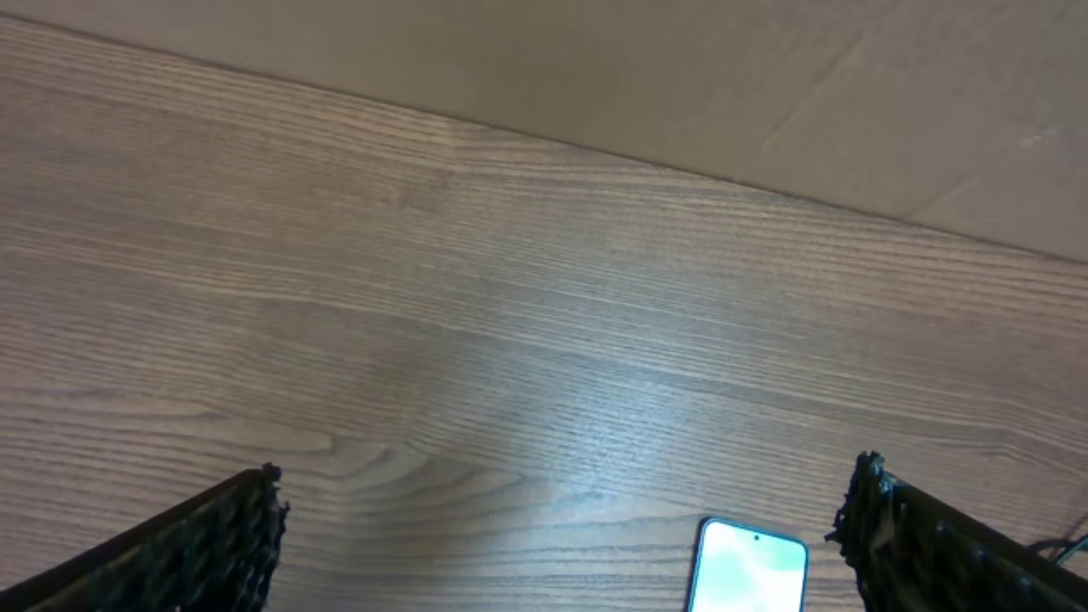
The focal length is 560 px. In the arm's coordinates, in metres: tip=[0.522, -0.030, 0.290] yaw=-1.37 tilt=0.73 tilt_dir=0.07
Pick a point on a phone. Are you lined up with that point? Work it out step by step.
Phone: at (750, 572)
Where the gripper would land, going straight down: (490, 467)
Offset right in the image ≈ 0.176 m
Offset up in the image ≈ -0.066 m
Image right, in the arm's axes = (cos(yaw), sin(yaw)) = (cos(-1.37), sin(-1.37)) = (0.199, -0.980)
Image up, in the arm's axes = (-sin(yaw), cos(yaw)) = (0.980, 0.199)
Move = offset right · image right + offset up · image up = 0.176 · (0.199, -0.980) + (-0.066) · (0.980, 0.199) = (-0.030, -0.186) m
New position = tip + move = (0.522, -0.030) + (-0.030, -0.186) = (0.492, -0.216) m
Distance to move = √((-0.030)² + (-0.186)²) = 0.188 m
Lined up (within 0.02 m)? 0.188 ≥ 0.02, so no
